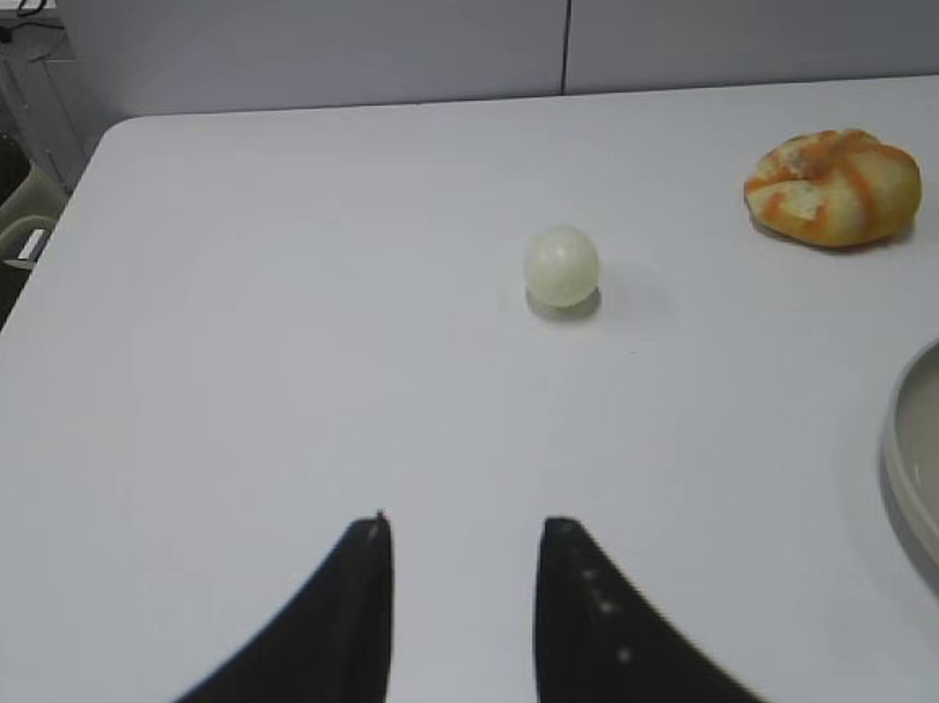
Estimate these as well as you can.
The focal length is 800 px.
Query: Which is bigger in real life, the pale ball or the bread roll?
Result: bread roll
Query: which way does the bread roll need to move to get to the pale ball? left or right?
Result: left
